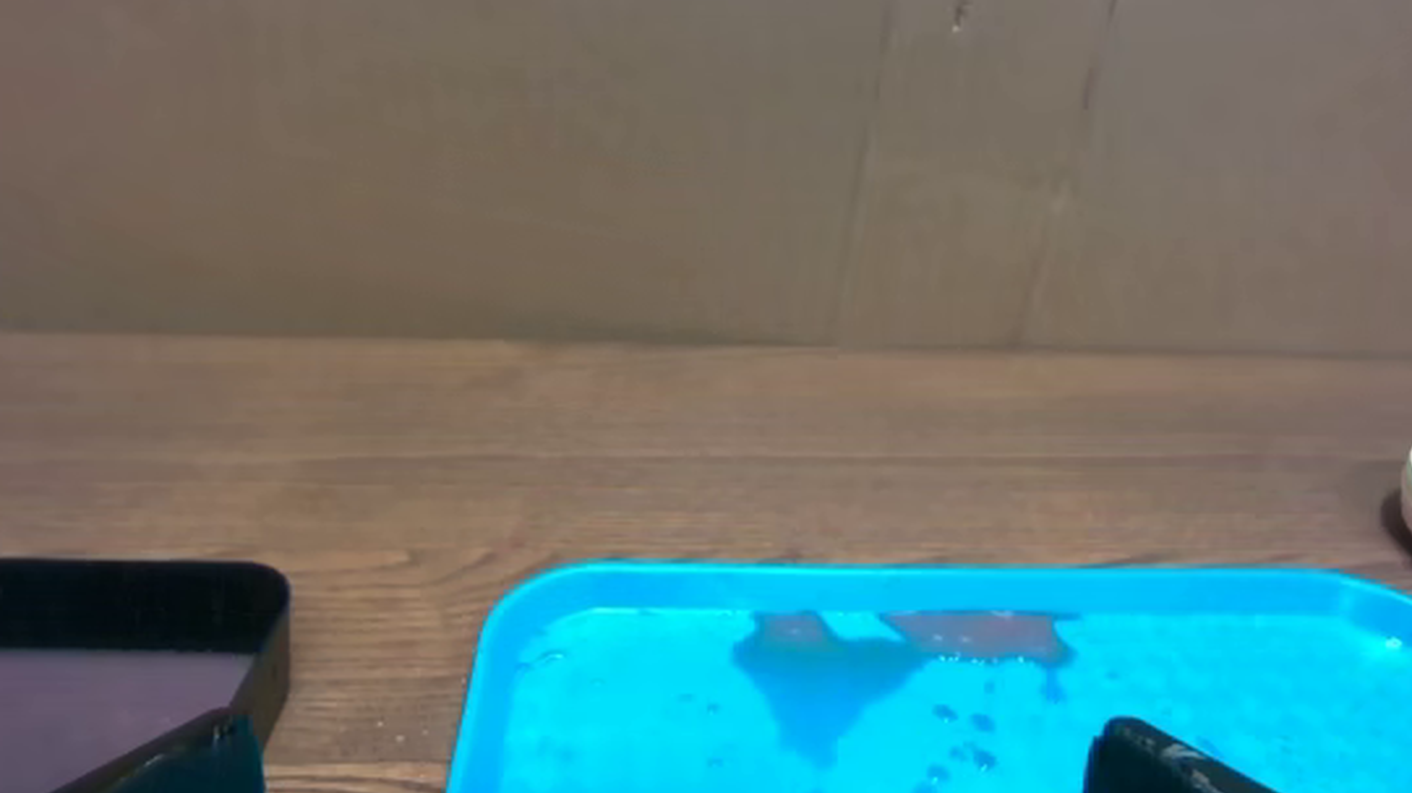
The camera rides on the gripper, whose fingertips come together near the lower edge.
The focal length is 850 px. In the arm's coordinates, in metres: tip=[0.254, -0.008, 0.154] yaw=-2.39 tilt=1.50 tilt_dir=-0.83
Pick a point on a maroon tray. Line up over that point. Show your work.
Maroon tray: pixel (71, 601)
Where the gripper would land: below the picture
Offset right in the picture ~ -0.215 m
Offset up in the picture ~ 0.179 m
Picture right, in the arm's axes = (cos(yaw), sin(yaw)) = (cos(-2.39), sin(-2.39)) = (-0.731, -0.683)
Picture up, in the arm's axes = (-sin(yaw), cos(yaw)) = (0.683, -0.731)
Move = offset right * picture right + offset up * picture up = -0.215 * (-0.731, -0.683) + 0.179 * (0.683, -0.731) = (0.279, 0.016) m
New position = tip + move = (0.254, -0.008) + (0.279, 0.016) = (0.533, 0.008) m
Length of the move = sqrt(0.279**2 + 0.016**2) = 0.279 m
Lined up before the move (within 0.02 m)? 0.279 >= 0.02, so no
